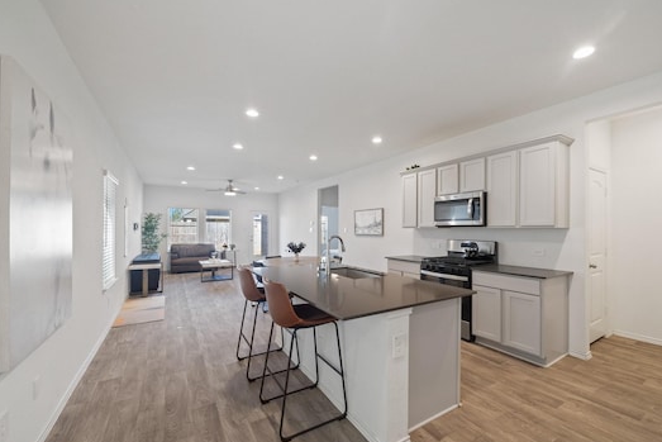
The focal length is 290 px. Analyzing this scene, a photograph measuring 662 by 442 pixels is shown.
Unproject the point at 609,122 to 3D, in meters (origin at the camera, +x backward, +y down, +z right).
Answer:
(-3.49, -1.24, 3.52)

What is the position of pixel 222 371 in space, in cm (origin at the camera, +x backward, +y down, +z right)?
(-286, 144, -102)

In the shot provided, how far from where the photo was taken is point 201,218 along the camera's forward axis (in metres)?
10.4

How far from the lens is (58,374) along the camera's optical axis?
7.44ft

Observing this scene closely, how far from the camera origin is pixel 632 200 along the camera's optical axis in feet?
11.0

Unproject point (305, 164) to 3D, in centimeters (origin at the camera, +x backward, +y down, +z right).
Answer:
(-637, -121, -50)

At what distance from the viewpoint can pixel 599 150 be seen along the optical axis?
3.33 m

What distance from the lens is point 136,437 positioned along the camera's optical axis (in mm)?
1971

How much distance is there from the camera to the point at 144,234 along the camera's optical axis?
8975mm

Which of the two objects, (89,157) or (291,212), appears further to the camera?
(291,212)

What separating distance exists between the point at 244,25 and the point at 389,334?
7.32 feet

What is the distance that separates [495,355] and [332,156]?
415 cm

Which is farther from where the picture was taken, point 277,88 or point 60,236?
point 277,88

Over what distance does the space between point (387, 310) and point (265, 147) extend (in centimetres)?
419

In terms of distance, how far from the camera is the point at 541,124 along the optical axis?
129 inches

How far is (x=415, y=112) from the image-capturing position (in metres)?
3.47

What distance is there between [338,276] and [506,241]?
7.67 feet

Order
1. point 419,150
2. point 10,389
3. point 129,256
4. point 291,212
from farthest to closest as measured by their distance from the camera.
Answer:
point 291,212 → point 129,256 → point 419,150 → point 10,389

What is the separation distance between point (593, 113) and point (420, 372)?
3102mm

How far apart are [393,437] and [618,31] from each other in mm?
3110

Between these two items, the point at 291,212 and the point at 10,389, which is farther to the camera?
the point at 291,212

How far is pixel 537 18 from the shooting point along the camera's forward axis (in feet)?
6.10

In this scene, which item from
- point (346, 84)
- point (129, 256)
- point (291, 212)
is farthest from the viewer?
point (291, 212)
